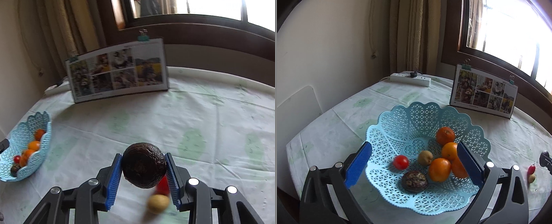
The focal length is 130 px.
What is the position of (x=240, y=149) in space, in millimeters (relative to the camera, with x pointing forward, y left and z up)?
(163, -171, -59)

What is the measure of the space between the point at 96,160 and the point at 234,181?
22.3 centimetres

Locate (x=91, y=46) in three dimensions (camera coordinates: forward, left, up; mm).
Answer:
(704, 281, 402)

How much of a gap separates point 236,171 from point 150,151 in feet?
0.49

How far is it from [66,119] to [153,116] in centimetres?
24.1

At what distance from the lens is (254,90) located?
27.2 centimetres

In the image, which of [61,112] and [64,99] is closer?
[61,112]

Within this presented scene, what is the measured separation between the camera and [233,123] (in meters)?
0.21

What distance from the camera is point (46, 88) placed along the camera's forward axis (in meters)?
0.78

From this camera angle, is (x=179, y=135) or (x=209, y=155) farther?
(x=179, y=135)

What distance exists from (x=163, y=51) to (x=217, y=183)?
308 millimetres

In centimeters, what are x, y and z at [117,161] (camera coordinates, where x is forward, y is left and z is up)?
(10.1, 1.7, -4.1)

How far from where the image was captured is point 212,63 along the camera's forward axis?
0.55 metres

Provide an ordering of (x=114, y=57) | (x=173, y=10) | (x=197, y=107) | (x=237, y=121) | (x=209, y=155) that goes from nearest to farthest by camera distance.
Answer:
(x=209, y=155) < (x=237, y=121) < (x=197, y=107) < (x=114, y=57) < (x=173, y=10)

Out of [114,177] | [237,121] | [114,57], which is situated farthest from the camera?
[114,57]

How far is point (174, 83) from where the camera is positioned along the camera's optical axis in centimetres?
36.2

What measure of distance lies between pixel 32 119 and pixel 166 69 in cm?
40.2

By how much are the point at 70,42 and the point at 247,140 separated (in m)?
0.89

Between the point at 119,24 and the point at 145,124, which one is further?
the point at 119,24

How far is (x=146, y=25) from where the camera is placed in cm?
60.3

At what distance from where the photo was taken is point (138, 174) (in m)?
0.10

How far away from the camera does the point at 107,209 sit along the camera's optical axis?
0.06 meters

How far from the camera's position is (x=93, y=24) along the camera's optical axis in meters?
0.65
